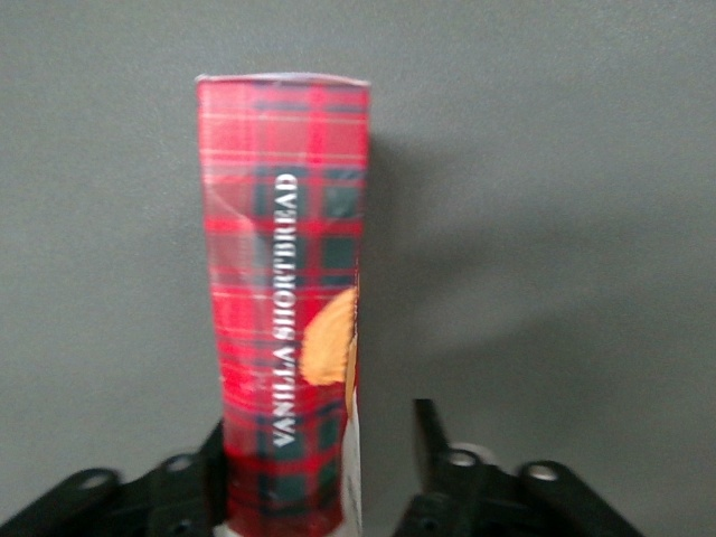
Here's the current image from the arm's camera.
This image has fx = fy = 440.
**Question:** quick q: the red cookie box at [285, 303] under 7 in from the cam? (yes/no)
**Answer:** Yes

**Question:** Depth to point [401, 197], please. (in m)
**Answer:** I'd estimate 0.204 m.

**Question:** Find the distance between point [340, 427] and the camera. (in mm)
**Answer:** The depth is 122 mm.

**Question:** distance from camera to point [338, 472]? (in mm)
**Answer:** That's 125 mm.

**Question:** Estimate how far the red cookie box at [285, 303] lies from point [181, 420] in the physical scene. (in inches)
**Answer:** About 6.3 in.

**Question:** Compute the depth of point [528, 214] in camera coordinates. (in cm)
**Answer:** The depth is 20.4 cm.

